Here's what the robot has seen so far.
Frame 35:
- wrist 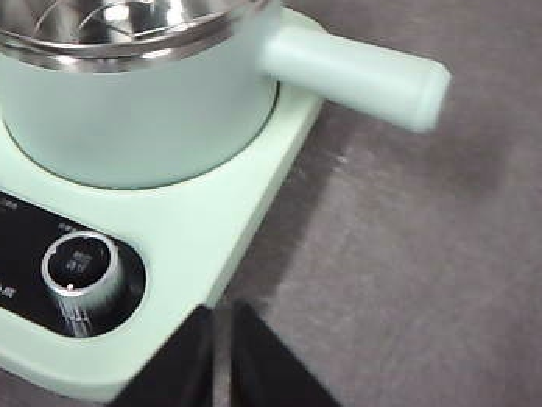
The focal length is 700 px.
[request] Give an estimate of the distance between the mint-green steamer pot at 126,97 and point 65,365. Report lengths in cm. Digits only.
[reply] 11
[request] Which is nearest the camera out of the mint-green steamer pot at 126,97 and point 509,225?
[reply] mint-green steamer pot at 126,97
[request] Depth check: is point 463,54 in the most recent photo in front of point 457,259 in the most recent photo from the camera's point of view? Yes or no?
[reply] no
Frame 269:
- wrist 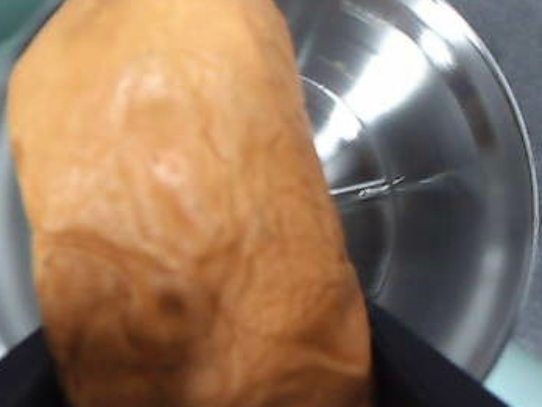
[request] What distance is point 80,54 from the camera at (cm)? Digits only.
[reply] 10
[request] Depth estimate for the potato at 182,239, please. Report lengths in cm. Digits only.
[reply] 9
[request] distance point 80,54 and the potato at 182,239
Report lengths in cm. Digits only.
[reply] 3
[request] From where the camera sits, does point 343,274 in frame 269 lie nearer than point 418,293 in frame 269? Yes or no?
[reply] yes
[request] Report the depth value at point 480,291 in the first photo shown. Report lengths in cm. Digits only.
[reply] 38
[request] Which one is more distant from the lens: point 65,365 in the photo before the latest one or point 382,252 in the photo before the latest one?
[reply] point 382,252 in the photo before the latest one
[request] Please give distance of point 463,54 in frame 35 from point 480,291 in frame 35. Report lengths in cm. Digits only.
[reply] 18
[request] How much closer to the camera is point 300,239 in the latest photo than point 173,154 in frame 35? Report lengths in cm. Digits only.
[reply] 23
